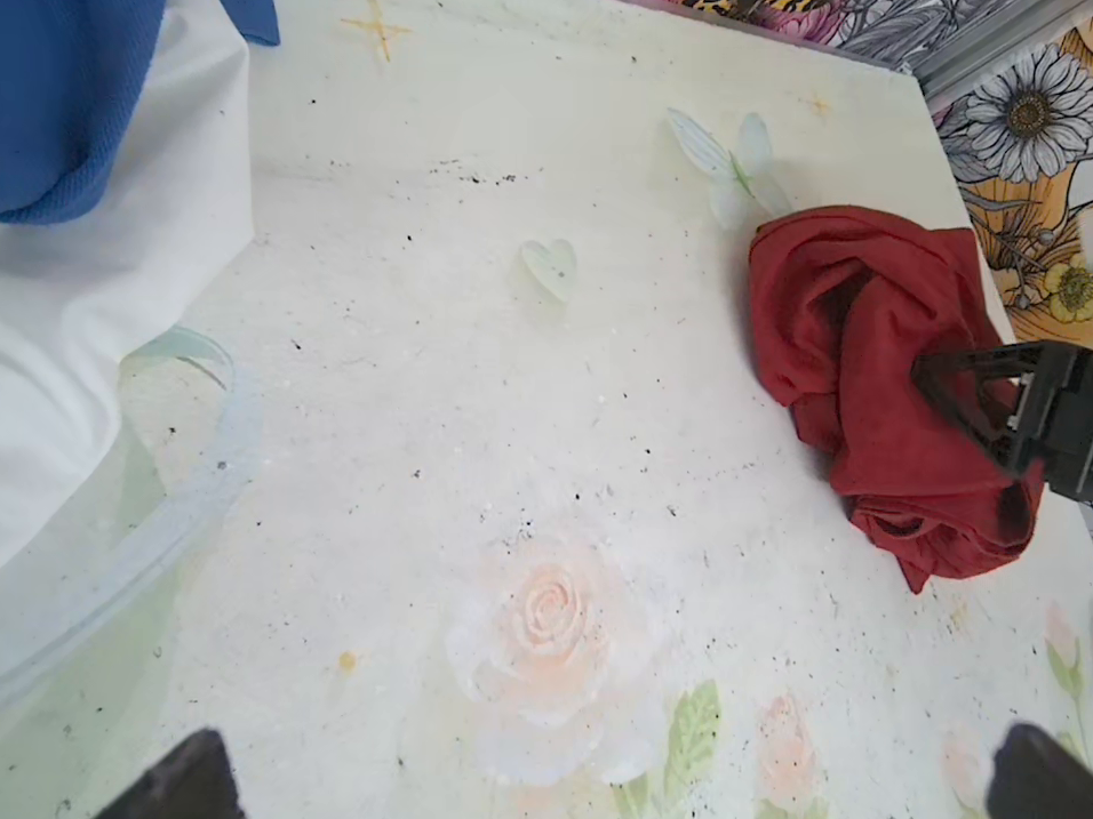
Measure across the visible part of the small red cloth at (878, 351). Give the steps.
Physical size ~ 22.4 cm
Edge pixels: (838, 206), (939, 573)
Size in pixels = sqrt((939 - 838)**2 + (573 - 206)**2) = 381 px
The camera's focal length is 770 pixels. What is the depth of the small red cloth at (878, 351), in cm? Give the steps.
Depth = focal length * physical size / size in pixels = 770 * 22.4 / 381 = 45.3 cm
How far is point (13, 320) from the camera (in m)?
0.220
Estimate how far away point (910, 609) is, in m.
0.490
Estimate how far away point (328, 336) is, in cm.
31.0
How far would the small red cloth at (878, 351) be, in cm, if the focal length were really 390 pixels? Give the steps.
Depth = focal length * physical size / size in pixels = 390 * 22.4 / 381 = 22.9 cm
